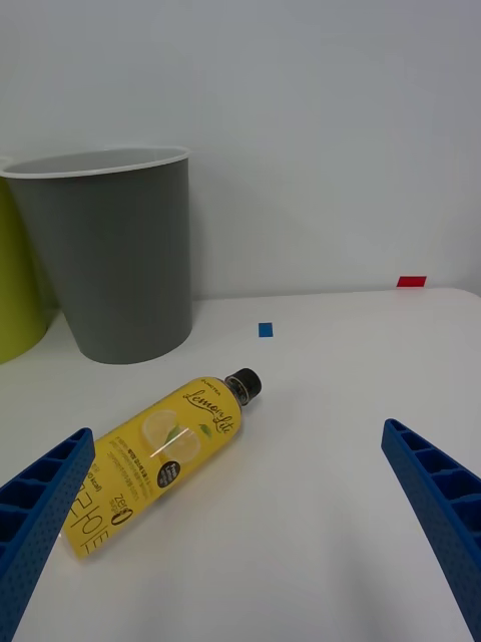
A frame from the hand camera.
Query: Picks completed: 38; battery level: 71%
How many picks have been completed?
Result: 38 picks have been completed.
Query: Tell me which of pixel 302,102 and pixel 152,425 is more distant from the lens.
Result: pixel 302,102
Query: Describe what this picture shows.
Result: A yellow Lemon Lite bottle lies on a white table between blue gripper fingers, with a grey bin and a yellow-green container behind it.
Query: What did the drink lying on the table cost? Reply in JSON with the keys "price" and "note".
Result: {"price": null, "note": "The photo can't show what the drink cost."}
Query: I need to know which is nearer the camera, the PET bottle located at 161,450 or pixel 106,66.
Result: the PET bottle located at 161,450
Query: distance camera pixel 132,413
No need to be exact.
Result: around 41 cm
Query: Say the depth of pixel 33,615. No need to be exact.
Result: around 25 cm
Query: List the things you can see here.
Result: There is a yellow bottle with a dark cap, a grey bin, part of a yellow-green container, a small blue square, a small red piece, a white table and two blue gripper fingers.
